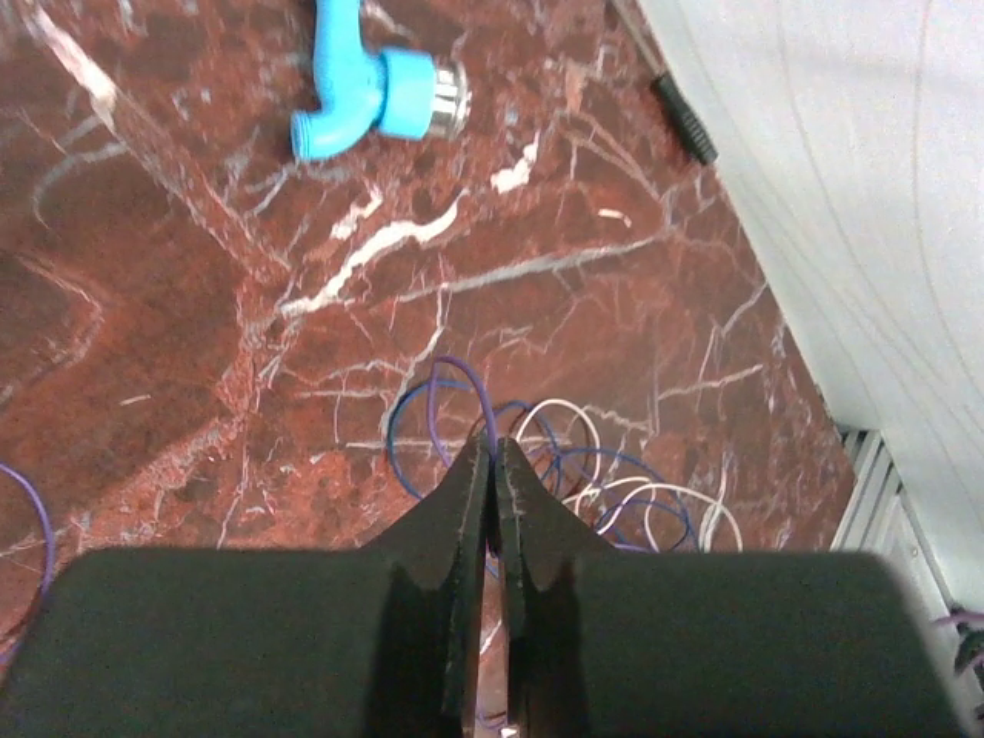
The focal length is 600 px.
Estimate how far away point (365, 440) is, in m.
0.28
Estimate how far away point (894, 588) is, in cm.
3.3
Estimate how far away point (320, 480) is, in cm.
26.2
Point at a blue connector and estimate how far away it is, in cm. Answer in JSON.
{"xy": [394, 91], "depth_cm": 26.7}
